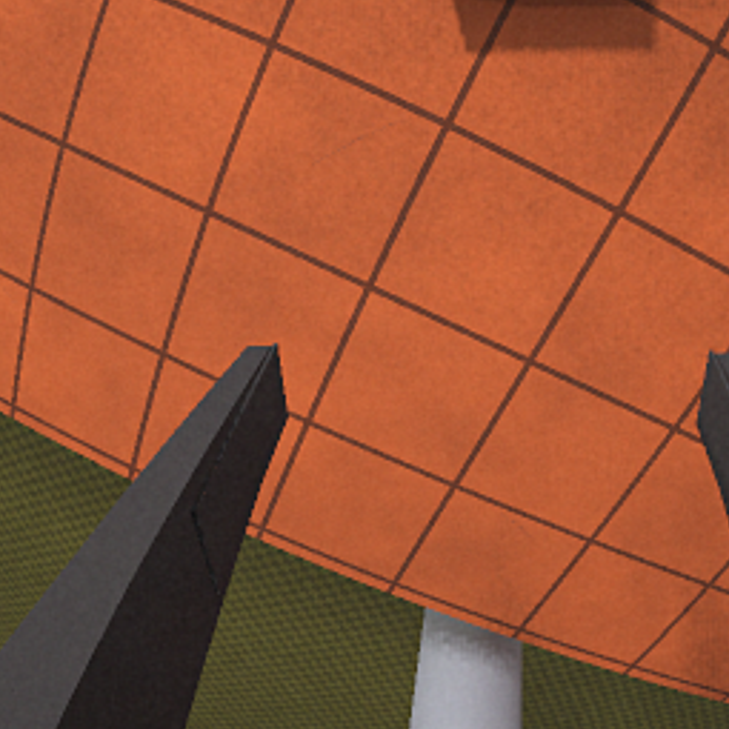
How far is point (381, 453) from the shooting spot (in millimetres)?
274

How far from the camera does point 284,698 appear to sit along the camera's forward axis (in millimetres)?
1546

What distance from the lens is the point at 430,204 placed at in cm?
22.7

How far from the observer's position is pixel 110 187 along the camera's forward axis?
0.244 meters

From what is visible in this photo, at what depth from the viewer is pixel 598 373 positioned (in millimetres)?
244

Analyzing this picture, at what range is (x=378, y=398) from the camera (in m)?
0.263
